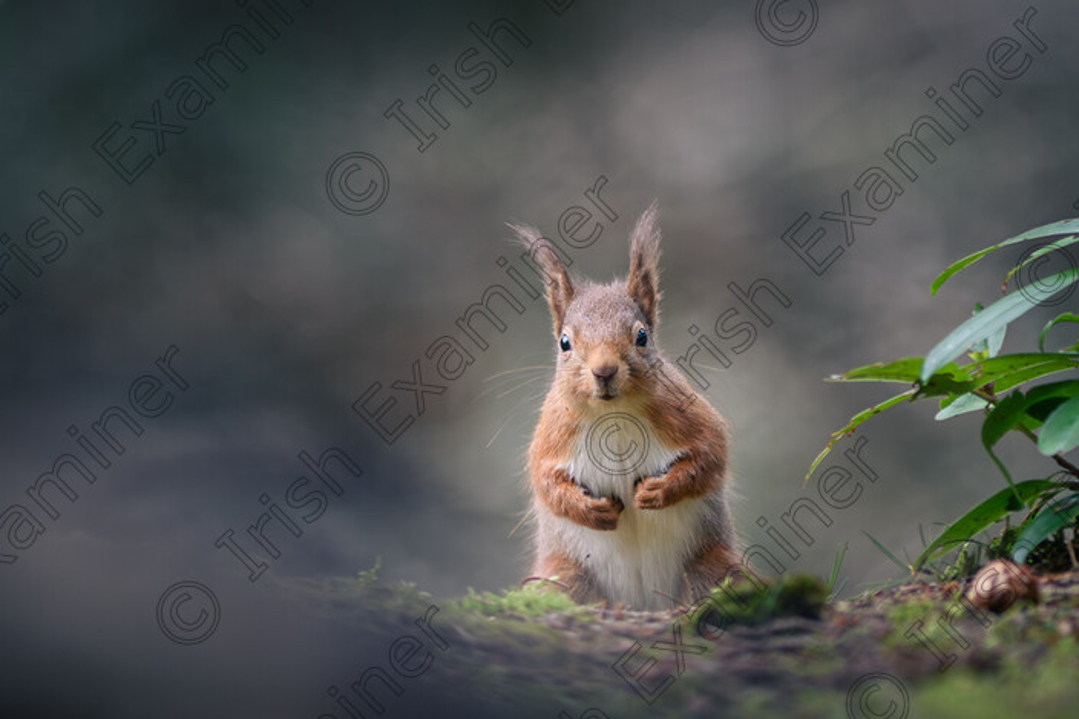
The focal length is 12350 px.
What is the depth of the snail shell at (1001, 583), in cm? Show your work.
Edges: (964, 590), (1039, 590)
Real span ≈ 3.3 cm
Span in pixels = 1039 − 964 = 75 px
Depth = focal length × real span ÷ span in pixels = 12350 × 3.3 ÷ 75 = 543.4 cm
